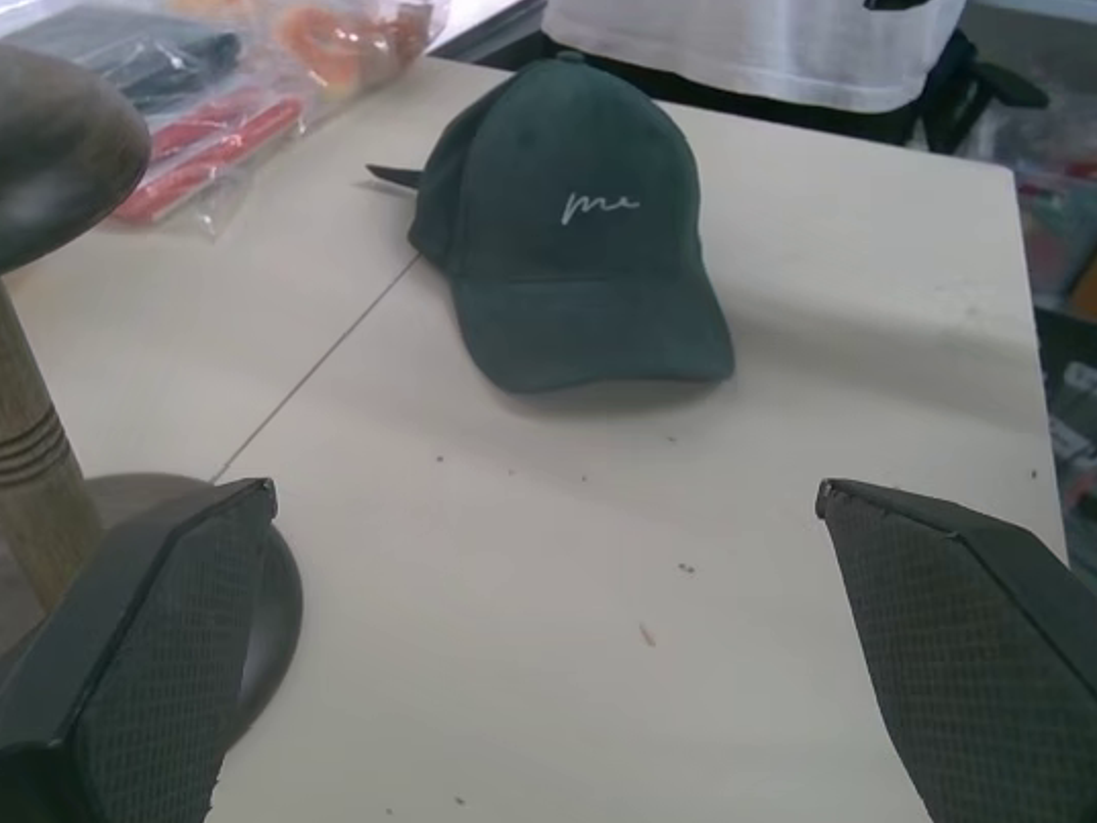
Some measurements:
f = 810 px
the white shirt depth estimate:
0.753 m
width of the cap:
0.167 m
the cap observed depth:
0.448 m
